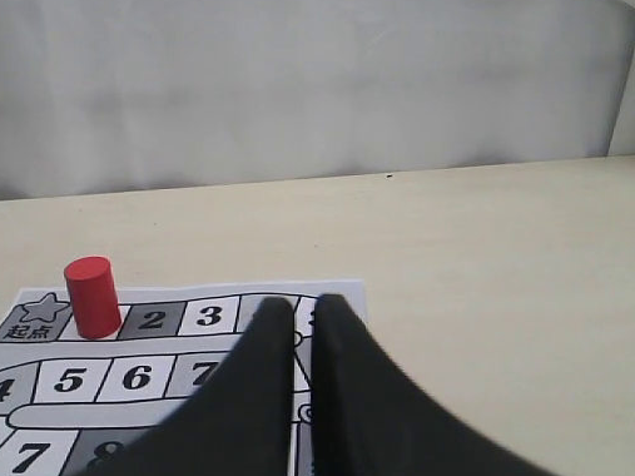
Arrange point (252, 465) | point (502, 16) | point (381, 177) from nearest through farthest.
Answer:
point (252, 465) → point (502, 16) → point (381, 177)

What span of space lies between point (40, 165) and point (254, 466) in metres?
0.726

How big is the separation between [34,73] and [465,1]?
0.473m

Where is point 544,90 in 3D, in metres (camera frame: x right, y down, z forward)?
(0.260, -0.170, 0.721)

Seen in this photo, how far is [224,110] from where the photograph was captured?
0.694 metres

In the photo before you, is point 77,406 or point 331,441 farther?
point 77,406

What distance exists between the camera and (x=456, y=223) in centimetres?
62.9

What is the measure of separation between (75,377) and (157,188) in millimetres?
335

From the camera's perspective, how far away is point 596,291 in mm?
519

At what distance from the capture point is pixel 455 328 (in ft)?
1.568

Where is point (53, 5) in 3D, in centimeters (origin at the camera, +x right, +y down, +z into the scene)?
(-27.5, -24.2, 62.0)

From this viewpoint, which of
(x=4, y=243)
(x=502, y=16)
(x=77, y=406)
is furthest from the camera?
(x=502, y=16)

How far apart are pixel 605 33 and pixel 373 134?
10.79 inches

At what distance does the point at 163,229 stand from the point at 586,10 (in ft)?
1.683

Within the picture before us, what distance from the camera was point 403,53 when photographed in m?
0.681

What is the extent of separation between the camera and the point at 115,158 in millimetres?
710

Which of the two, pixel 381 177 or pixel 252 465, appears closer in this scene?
pixel 252 465

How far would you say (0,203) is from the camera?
70.9 cm

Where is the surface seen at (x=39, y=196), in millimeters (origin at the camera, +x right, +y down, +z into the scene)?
(-333, -50, 724)

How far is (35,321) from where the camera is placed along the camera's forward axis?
50.1cm

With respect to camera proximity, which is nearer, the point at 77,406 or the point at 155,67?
the point at 77,406

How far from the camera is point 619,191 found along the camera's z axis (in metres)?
0.685

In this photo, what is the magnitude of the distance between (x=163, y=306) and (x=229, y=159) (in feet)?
0.851
